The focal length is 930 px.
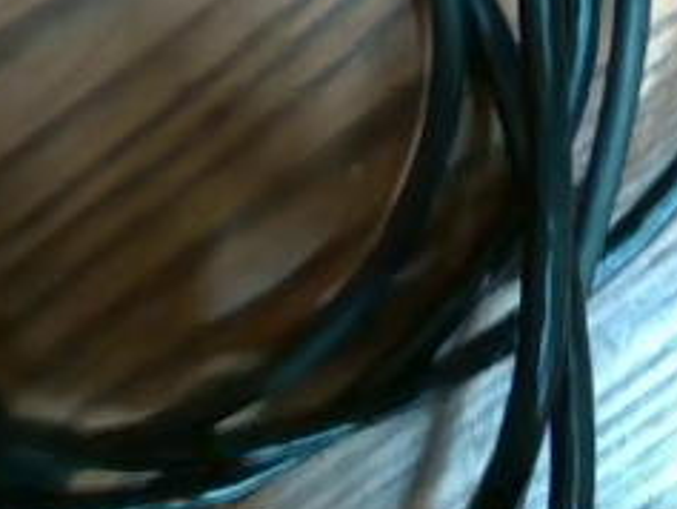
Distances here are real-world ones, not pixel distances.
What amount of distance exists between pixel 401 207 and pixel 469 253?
1.1 centimetres

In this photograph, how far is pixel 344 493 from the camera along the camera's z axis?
0.418 feet

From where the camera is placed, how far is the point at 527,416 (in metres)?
0.12

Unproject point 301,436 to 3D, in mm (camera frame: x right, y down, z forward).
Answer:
(-4, 23, 122)

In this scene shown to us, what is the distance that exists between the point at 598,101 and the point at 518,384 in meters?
0.04

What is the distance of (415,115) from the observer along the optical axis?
4.40 inches

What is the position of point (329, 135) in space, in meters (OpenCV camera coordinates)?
(-0.001, -0.014, 0.112)

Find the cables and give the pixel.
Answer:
(535, 298)

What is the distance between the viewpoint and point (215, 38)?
0.11 m

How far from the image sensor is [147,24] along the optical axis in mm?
108

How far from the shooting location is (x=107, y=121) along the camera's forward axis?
11.1cm

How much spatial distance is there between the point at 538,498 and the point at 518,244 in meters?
0.04

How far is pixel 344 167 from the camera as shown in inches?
4.47

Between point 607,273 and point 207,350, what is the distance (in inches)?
2.06

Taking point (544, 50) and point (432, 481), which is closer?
point (544, 50)

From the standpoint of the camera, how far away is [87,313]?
118 millimetres
